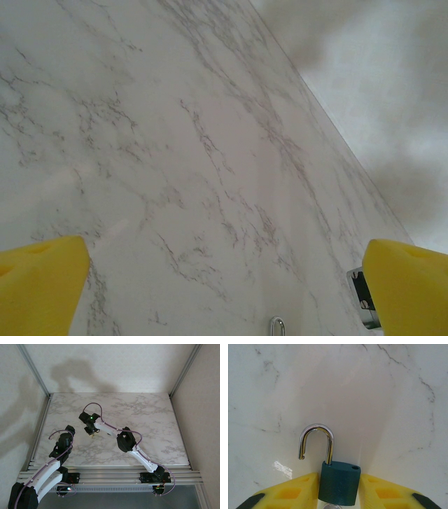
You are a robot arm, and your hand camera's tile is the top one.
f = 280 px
### Quick one: lateral offset from the jaws to the bright metal scrap near 277,326? (in centimetres) Leave out the unit. Use signs: + is right.
4.9

### How far forward, along the gripper's axis, is the bright metal scrap near 277,326 from the tips of the jaws? (in centimetres) Leave out the unit.
8.2

### how far is the bright metal scrap near 277,326 off the gripper line vertically in the hand cam
(in centimetres) Leave out the unit. Count up as positive.
-18.4

